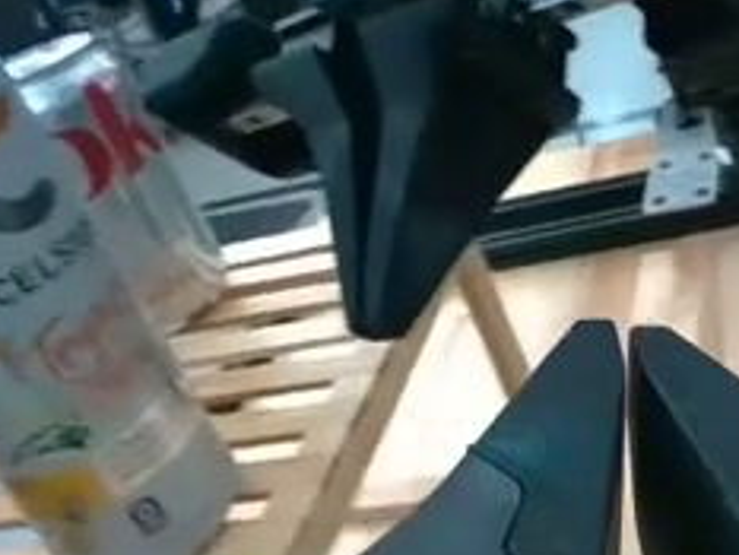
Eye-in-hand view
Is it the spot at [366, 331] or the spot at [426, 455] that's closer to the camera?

the spot at [366, 331]

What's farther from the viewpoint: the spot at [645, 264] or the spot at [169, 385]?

the spot at [645, 264]

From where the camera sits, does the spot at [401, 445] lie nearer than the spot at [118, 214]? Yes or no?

no

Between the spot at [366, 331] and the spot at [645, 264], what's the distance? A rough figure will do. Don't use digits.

forty-six centimetres

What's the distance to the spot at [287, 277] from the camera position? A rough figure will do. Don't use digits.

forty-six centimetres

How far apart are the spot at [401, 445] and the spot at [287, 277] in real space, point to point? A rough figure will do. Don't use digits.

nineteen centimetres

